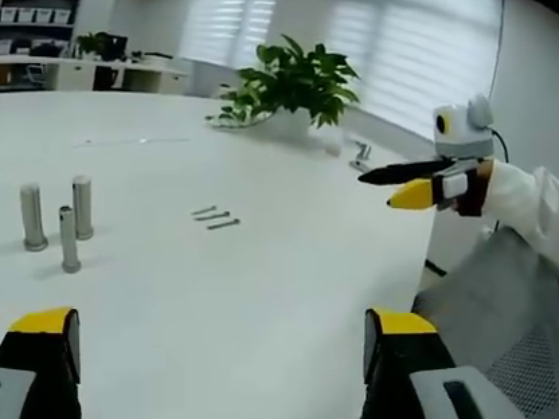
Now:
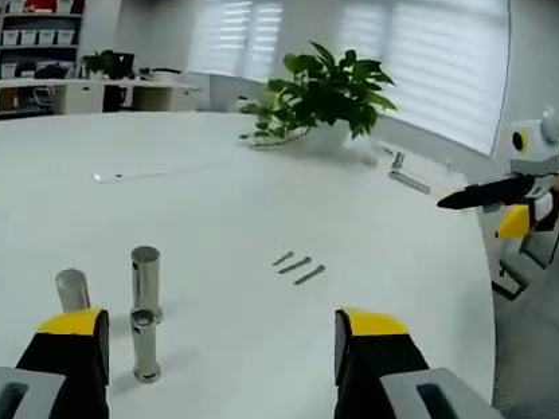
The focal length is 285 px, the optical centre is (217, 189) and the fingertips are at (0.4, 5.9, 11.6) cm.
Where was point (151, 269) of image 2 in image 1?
[85, 191]
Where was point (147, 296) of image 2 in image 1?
[80, 214]
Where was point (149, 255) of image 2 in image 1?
[84, 180]
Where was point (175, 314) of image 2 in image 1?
[103, 235]
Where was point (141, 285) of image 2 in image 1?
[77, 204]
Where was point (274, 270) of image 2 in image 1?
[193, 218]
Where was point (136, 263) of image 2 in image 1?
[74, 184]
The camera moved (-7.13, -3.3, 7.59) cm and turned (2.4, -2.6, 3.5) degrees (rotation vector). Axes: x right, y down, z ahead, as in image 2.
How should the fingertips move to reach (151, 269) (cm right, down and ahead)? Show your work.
Same point in image 1: (85, 191)
Lens distortion: small
Corrected for the turn = (85, 191) rotated by (-2.4, 2.6, -3.5) degrees = (101, 210)
Shift in y = 210 − 269 = -59 px
Pixels from centre = 210 − 189 = 21 px
Depth = (focal length × move down − pixels from centre × move ahead) ÷ shift = (285 × (-3.3) − 21 × 7.59) ÷ (-59) = (-940.5 − 159.39) ÷ (-59) = -1099.89 ÷ (-59) = 18.6 cm
Right of the camera ≈ -4.5 cm
Down from the camera ≈ 5.5 cm
Offset = (right, down, depth) − fingertips = (-4.5, 5.5, 18.6) − (0.4, 5.9, 11.6) = (-4.9, -0.4, 7.0) cm
Between the fingers? no
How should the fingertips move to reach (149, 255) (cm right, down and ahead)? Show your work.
Same point in image 1: (84, 180)
Lens distortion: small
Corrected for the turn = (84, 180) rotated by (-2.4, 2.6, -3.5) degrees = (99, 200)
Shift in y = 200 − 255 = -55 px
Pixels from centre = 200 − 189 = 11 px
Depth = (focal length × move down − pixels from centre × move ahead) ÷ shift = (285 × (-3.3) − 11 × 7.59) ÷ (-55) = (-940.5 − 83.49) ÷ (-55) = -1023.99 ÷ (-55) = 18.6 cm
Right of the camera ≈ -4.6 cm
Down from the camera ≈ 4.5 cm
Offset = (right, down, depth) − fingertips = (-4.6, 4.5, 18.6) − (0.4, 5.9, 11.6) = (-5.0, -1.4, 7.0) cm
Between the fingers? no
